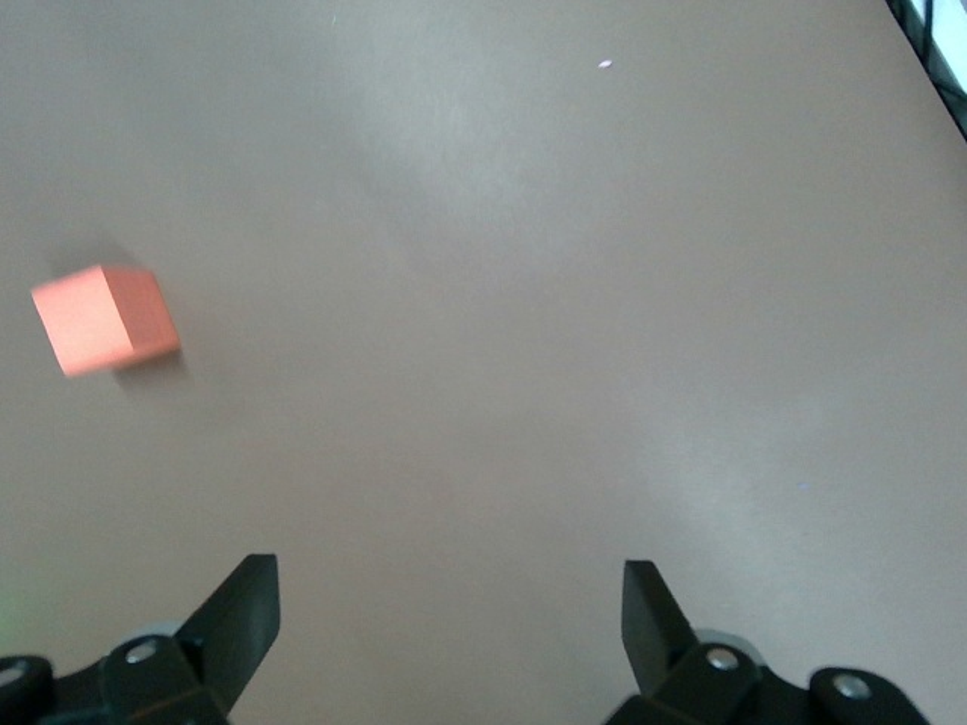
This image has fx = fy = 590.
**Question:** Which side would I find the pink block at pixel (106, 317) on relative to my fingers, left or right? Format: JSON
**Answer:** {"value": "left"}

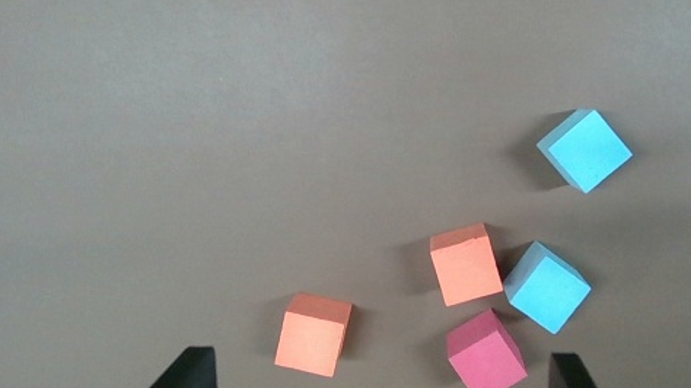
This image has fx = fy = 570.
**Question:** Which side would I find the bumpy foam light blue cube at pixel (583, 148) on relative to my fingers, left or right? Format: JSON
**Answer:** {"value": "right"}

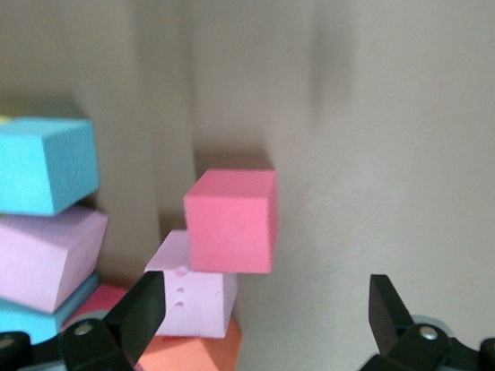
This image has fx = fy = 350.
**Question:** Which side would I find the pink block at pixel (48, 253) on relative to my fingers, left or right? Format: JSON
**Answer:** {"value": "left"}

